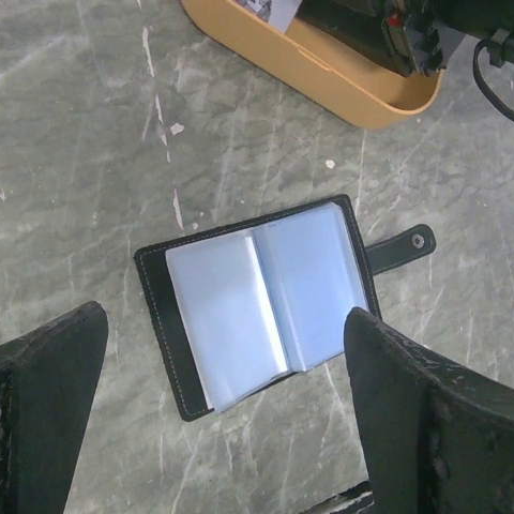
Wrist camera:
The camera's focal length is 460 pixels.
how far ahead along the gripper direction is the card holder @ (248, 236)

It's 0.112 m.

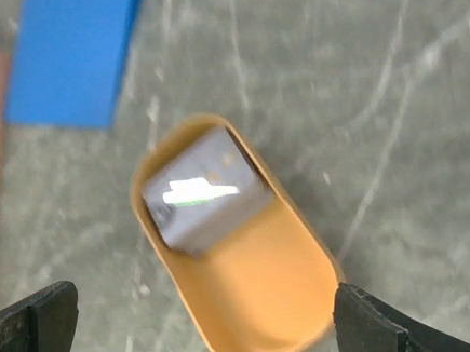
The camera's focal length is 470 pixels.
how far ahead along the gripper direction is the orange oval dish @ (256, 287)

It's 0.117 m.

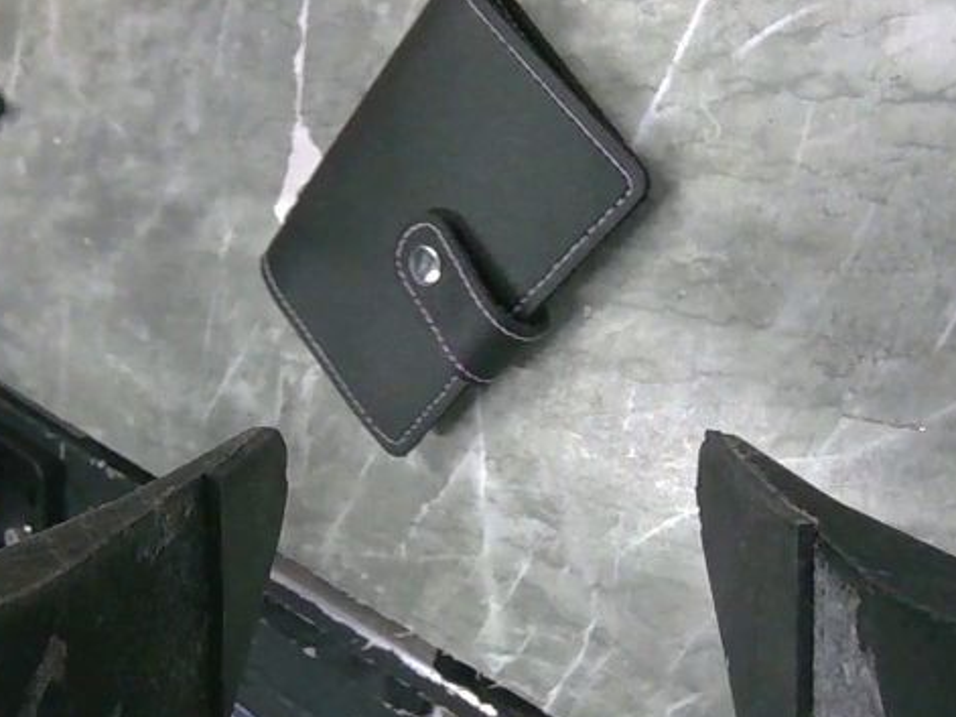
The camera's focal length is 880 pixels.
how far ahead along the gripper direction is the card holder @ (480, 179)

It's 0.080 m.

